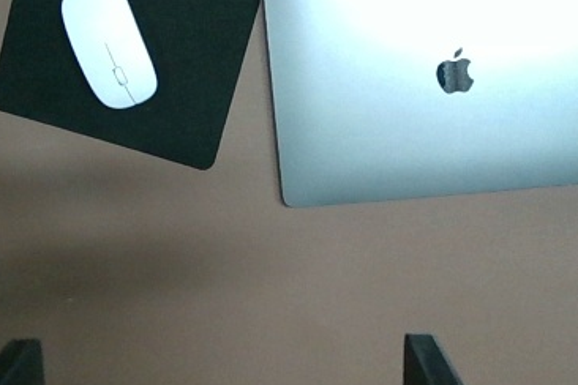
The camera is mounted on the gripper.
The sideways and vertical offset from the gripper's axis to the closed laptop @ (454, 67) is 16.7 cm to the right and 7.5 cm up.
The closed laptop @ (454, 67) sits 40.0 cm from the gripper's fingertips.
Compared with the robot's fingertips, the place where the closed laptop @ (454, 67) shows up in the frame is higher.
